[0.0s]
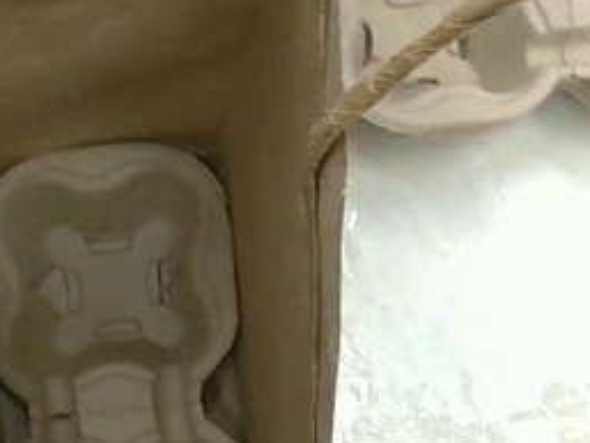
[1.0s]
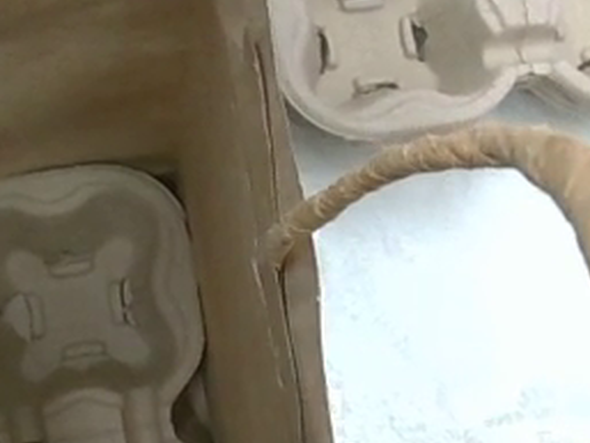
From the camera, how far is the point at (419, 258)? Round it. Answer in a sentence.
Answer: From the viewpoint of this photo, the point at (419, 258) is 17 inches away.
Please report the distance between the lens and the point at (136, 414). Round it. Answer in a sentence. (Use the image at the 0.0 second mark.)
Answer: Relative to the camera, the point at (136, 414) sits at a depth of 14 inches.
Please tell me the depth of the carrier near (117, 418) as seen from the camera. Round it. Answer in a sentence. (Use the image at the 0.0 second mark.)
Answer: The camera sees the carrier near (117, 418) at a depth of 14 inches.
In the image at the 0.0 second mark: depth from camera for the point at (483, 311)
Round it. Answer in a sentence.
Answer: From the lens, the point at (483, 311) is about 17 inches away.
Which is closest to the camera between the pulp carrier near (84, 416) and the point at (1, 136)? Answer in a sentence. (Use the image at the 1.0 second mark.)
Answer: Of the two, the pulp carrier near (84, 416) and the point at (1, 136), the one nearest the camera is the point at (1, 136).
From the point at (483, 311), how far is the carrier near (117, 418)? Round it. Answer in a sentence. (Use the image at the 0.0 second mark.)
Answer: Measured in 3D, the distance from the point at (483, 311) to the carrier near (117, 418) is 7 inches.
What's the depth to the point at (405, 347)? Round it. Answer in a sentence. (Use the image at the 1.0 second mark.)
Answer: By my estimate, the point at (405, 347) is 17 inches from the camera.
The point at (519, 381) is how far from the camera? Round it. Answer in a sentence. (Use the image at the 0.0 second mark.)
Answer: The point at (519, 381) is at a depth of 17 inches.
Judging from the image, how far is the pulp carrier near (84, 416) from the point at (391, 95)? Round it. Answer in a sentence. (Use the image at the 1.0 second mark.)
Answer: A string stretched from the pulp carrier near (84, 416) to the point at (391, 95) would measure 7 inches.
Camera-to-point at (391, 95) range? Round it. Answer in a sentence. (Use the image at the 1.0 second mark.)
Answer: Measured from the camera, the point at (391, 95) is 15 inches away.
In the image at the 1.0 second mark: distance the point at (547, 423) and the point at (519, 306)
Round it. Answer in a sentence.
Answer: A string stretched from the point at (547, 423) to the point at (519, 306) would measure 2 inches.
